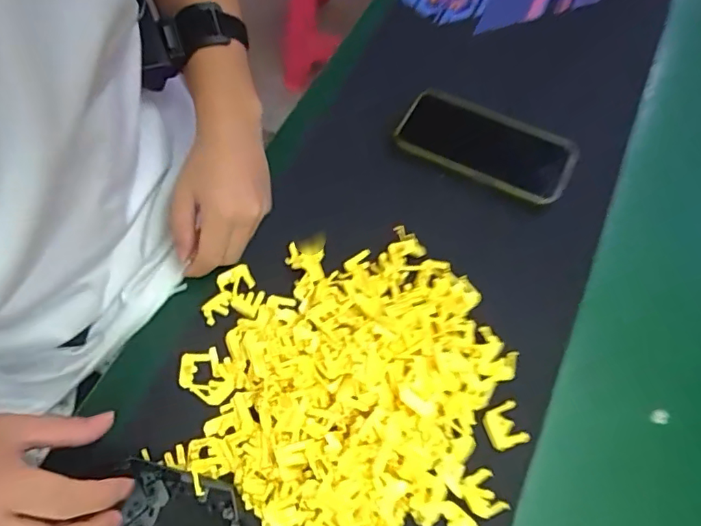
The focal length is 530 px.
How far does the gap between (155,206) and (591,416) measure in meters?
0.978

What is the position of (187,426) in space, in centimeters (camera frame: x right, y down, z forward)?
(-13.2, 13.3, 43.0)

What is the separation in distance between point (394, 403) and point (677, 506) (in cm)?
69.2

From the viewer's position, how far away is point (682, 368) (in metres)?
1.006

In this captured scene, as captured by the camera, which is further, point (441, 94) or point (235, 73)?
point (441, 94)

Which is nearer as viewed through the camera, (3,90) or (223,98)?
(3,90)

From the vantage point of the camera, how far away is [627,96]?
544 mm

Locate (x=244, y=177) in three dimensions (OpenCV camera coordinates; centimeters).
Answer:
(-8.7, -7.0, 42.9)

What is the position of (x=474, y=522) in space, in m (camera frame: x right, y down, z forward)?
(0.088, 0.184, 0.376)

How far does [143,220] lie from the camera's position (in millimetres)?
454

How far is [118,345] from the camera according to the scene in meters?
0.453

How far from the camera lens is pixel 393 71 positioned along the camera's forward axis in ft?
1.915

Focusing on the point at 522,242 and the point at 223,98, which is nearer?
the point at 223,98

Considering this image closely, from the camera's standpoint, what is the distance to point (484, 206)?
53.1 centimetres

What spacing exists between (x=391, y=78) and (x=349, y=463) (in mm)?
410

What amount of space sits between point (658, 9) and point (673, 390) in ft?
2.323

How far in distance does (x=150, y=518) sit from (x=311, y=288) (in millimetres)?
208

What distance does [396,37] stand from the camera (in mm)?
589

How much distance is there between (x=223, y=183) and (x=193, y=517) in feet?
0.819

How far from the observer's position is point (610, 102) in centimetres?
54.6

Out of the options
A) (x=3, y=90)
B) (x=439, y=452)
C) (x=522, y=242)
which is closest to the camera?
(x=3, y=90)

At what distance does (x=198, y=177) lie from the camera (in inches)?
16.93

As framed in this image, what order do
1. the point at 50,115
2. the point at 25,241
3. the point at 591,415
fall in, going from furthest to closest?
1. the point at 591,415
2. the point at 25,241
3. the point at 50,115
